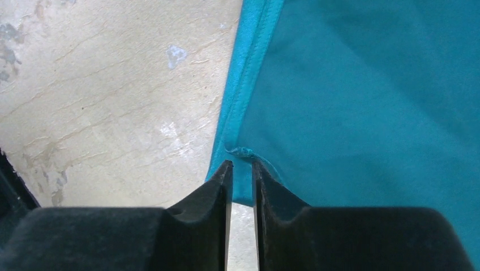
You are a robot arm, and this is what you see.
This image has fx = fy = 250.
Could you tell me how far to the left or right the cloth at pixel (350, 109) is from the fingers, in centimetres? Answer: 7.1cm to the right, roughly.
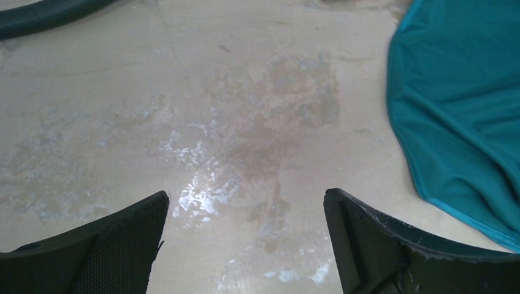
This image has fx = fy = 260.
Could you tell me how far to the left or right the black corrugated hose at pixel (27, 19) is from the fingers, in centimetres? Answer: 22.5cm to the left, roughly.
